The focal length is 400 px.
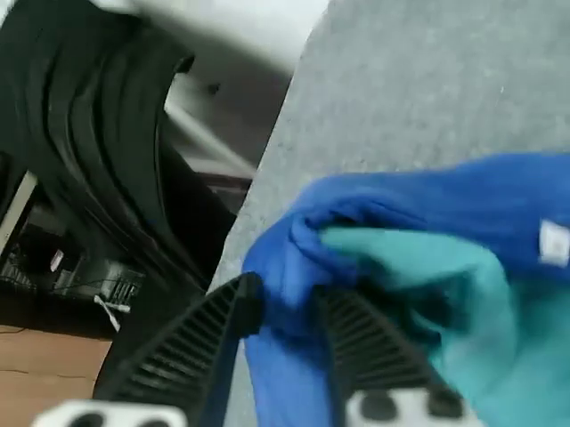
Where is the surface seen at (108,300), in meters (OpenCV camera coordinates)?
(-0.708, 0.346, 1.632)

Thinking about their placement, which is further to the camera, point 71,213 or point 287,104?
point 71,213

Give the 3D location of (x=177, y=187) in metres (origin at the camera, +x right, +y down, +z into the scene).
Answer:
(-0.138, -0.036, 0.525)

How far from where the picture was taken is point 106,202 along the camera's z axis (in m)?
0.53

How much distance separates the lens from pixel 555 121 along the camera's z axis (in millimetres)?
284

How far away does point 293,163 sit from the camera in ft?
1.33

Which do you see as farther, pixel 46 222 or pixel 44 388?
pixel 46 222

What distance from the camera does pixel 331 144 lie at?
1.274ft

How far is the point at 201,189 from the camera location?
0.58 meters

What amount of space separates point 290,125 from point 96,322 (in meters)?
1.35

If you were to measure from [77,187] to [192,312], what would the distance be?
1.723 ft

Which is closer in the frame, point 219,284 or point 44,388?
point 219,284

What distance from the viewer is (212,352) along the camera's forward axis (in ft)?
0.31

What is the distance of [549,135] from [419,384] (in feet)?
0.89

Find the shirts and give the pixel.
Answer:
[427,205]

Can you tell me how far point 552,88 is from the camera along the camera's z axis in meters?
0.29

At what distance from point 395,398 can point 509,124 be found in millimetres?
289

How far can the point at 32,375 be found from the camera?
3.884ft
